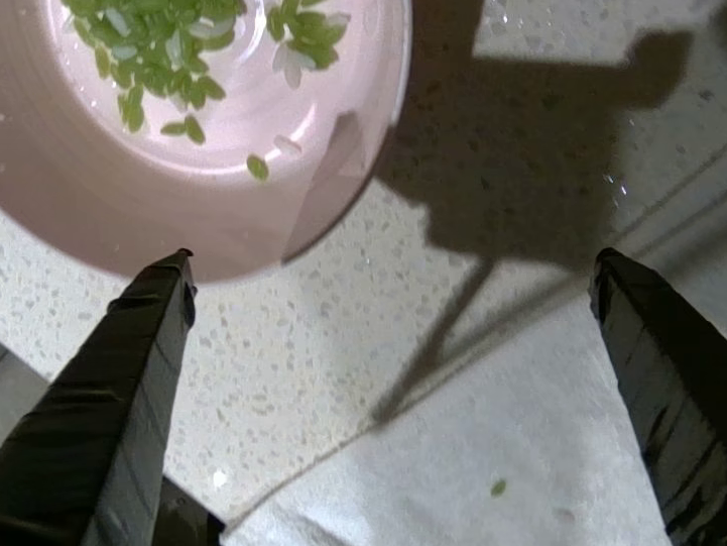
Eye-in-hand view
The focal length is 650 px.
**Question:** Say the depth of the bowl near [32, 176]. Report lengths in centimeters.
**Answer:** 17.3 centimeters.

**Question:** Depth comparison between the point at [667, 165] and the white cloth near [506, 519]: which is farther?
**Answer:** The white cloth near [506, 519].

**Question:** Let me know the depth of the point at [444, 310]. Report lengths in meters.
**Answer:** 0.198 meters.

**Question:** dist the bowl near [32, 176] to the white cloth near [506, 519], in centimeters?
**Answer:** 18.6 centimeters.

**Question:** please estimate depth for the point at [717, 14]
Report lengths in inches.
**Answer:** 5.9 inches.

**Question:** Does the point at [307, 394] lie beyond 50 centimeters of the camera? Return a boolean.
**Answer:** False

